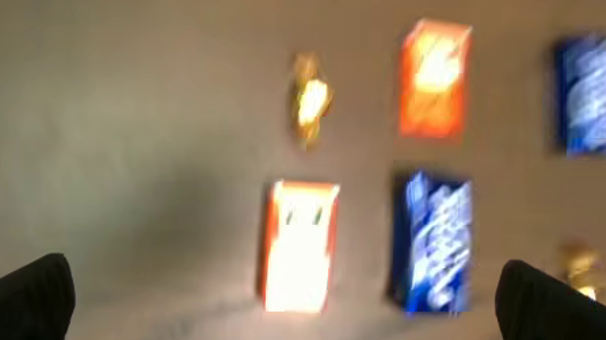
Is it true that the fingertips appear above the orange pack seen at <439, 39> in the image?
no

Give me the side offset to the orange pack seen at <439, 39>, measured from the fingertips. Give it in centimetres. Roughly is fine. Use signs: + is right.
+10

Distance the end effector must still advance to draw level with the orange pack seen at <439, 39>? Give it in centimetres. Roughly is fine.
23

